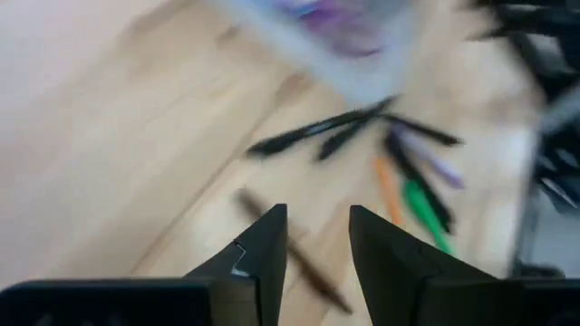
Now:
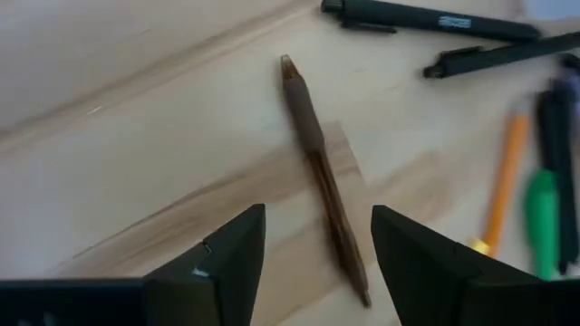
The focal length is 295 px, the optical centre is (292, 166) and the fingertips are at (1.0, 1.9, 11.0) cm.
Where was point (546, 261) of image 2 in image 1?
[436, 230]
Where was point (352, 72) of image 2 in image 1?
[277, 177]
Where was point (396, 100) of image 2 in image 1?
[308, 180]
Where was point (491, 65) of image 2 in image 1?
[349, 139]
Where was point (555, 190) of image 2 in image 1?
[421, 189]
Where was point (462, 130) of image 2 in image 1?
[350, 180]
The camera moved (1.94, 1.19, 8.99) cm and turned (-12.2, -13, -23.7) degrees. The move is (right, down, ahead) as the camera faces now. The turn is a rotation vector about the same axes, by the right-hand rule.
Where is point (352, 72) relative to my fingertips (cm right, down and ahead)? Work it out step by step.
Match in image 1: (277, 177)
Lens distortion: small
Corrected for the turn = (277, 177) rotated by (12.2, 13, 23.7) degrees = (353, 122)
Parallax in y = 122 − 72 = 50 px
Pixels from centre = 122 − 166 = -44 px
Depth = (focal length × move down − pixels from centre × move ahead) ÷ parallax = (295 × 1.19 − (-44) × 8.99) ÷ 50 = (351.05 − (-395.56)) ÷ 50 = 746.61 ÷ 50 = 14.9 cm
Right of the camera = (x − centre x) × depth ÷ focal length = (352 − 292) × 14.9 ÷ 295 = 3.0 cm
Down from the camera = (y − centre y) × depth ÷ focal length = (72 − 166) × 14.9 ÷ 295 = -4.7 cm
From the fingertips = (right, down, depth) − fingertips = (3.0, -4.7, 14.9) − (1.0, 1.9, 11.0) = (2.0, -6.6, 3.9) cm
Would closing now pinch that exact spot? no
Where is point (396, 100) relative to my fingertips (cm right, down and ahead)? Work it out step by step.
Match in image 1: (308, 180)
Lens distortion: small
Corrected for the turn = (308, 180) rotated by (12.2, 13, 23.7) degrees = (382, 137)
Parallax in y = 137 − 100 = 37 px
Pixels from centre = 137 − 166 = -29 px
Depth = (focal length × move down − pixels from centre × move ahead) ÷ parallax = (295 × 1.19 − (-29) × 8.99) ÷ 37 = (351.05 − (-260.71)) ÷ 37 = 611.76 ÷ 37 = 16.5 cm
Right of the camera = (x − centre x) × depth ÷ focal length = (396 − 292) × 16.5 ÷ 295 = 5.8 cm
Down from the camera = (y − centre y) × depth ÷ focal length = (100 − 166) × 16.5 ÷ 295 = -3.7 cm
From the fingertips = (right, down, depth) − fingertips = (5.8, -3.7, 16.5) − (1.0, 1.9, 11.0) = (4.8, -5.6, 5.5) cm
Would closing now pinch that exact spot? no
